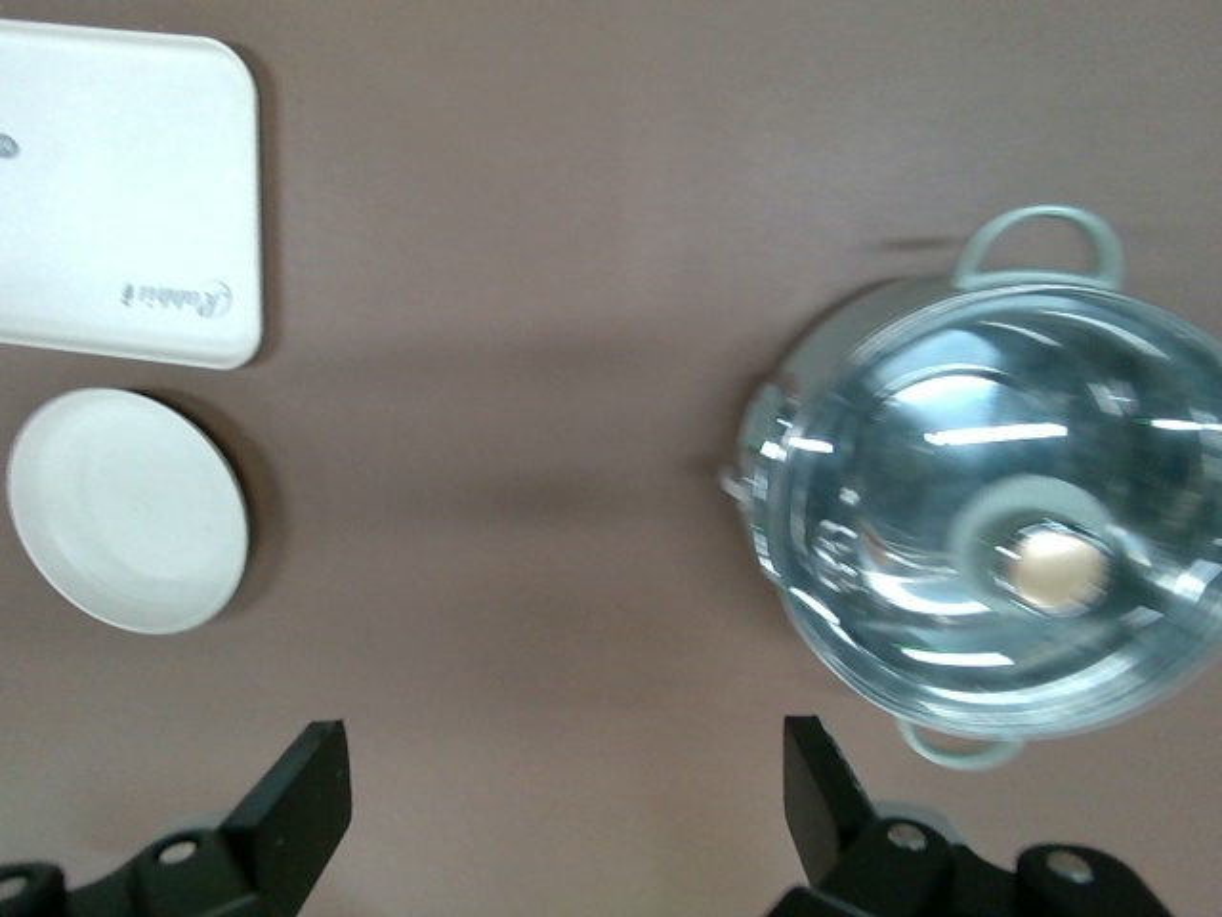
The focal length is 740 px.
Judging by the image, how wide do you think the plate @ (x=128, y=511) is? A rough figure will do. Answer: roughly 21 cm
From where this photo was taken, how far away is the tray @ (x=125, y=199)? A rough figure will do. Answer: Roughly 53 cm from the viewpoint.
